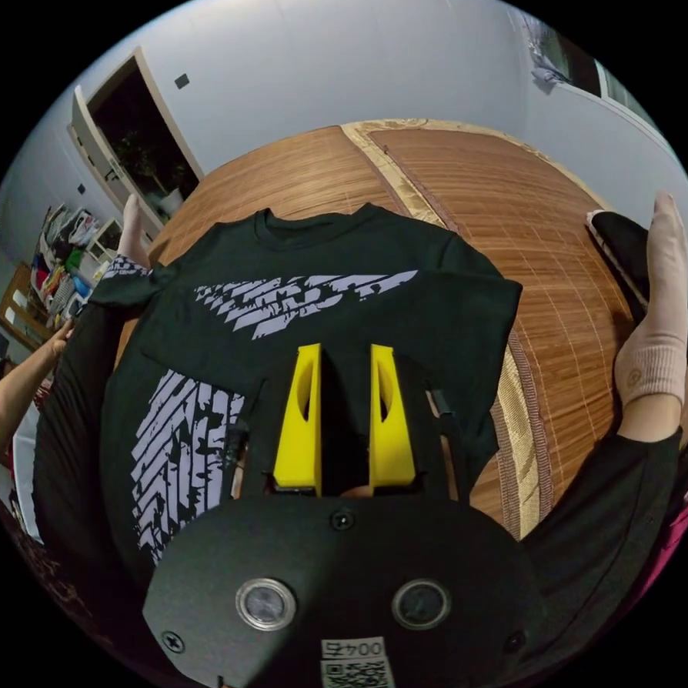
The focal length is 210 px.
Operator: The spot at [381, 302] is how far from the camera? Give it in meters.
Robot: Close to 0.222 meters.
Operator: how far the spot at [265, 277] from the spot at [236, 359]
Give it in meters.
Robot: Around 0.127 meters, point to point.
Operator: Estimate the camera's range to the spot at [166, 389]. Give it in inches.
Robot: 9.7 inches or so.
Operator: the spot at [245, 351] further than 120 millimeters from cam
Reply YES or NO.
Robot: YES
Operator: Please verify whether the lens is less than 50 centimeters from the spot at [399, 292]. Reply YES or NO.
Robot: YES
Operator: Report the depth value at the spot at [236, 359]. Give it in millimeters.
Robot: I'd say 236 millimeters.
